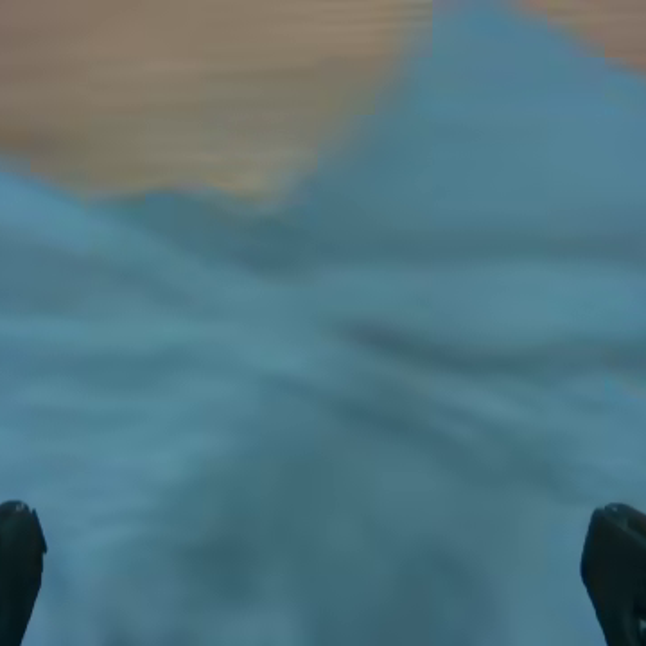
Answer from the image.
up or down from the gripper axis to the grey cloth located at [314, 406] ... Down.
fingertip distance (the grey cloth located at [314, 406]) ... 22.8 centimetres.
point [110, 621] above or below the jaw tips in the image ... Below.
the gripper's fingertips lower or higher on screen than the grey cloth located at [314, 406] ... Lower.
